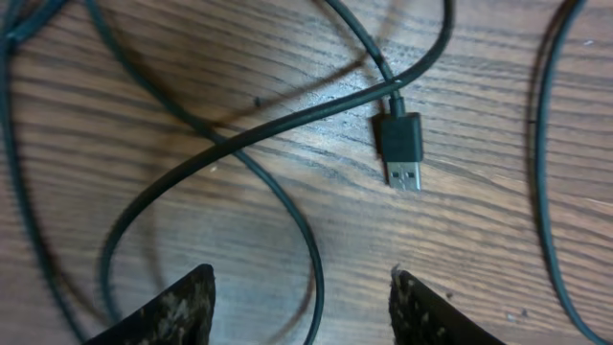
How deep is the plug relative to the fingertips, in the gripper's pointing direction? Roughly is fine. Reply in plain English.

The plug: 4 cm.

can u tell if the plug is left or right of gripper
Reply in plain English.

Right, that's it.

